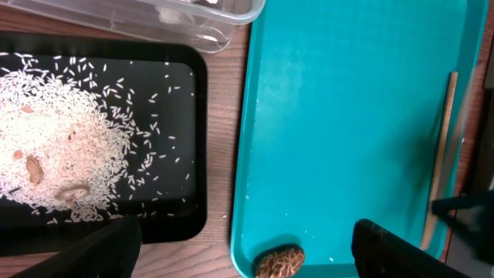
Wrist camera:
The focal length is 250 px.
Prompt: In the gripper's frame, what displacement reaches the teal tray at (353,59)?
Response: right: 129 mm, then up: 27 mm, then forward: 245 mm

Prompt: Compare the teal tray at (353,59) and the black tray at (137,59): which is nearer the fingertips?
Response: the black tray

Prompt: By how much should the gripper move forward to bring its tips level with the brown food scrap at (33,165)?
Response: 129 mm

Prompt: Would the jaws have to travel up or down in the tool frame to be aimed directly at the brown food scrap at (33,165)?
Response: down

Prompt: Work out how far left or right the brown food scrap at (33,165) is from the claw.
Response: left: 203 mm

